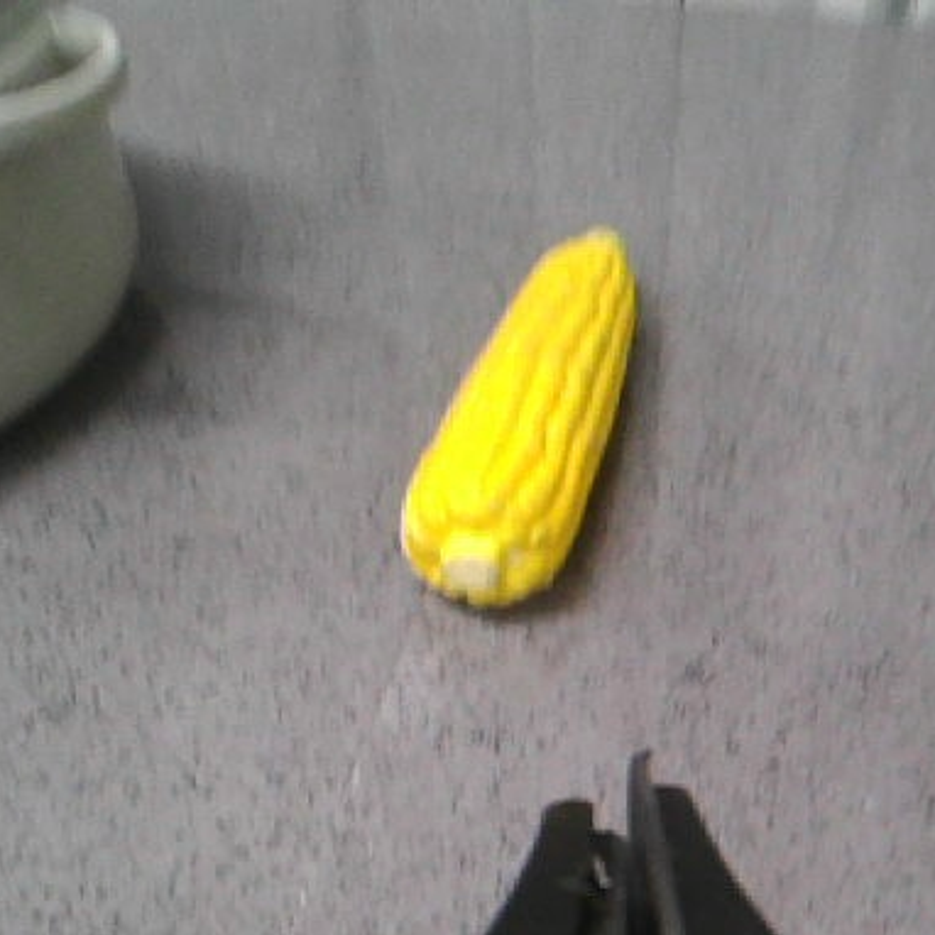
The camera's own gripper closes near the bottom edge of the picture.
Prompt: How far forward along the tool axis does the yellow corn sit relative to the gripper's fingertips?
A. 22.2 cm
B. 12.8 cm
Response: A

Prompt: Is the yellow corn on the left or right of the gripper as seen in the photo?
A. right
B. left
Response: B

